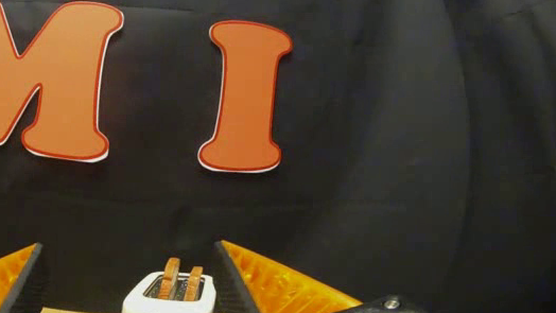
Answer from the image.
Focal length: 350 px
[request] Which sits further from the lens, point [246, 223] or point [67, 82]?
[reply] Measured from the camera, the farther of point [67, 82] and point [246, 223] is point [246, 223].
[request] Which sits further from the lens, point [76, 150] or point [383, 287]?
[reply] Measured from the camera, the farther of point [383, 287] and point [76, 150] is point [383, 287].
[request] Which sits further from the lens, point [306, 191] or point [80, 194]?
[reply] Measured from the camera, the farther of point [80, 194] and point [306, 191] is point [306, 191].
[request] Would you say point [133, 237] sits under 1300mm away from the camera? (yes/no)
[reply] Yes.
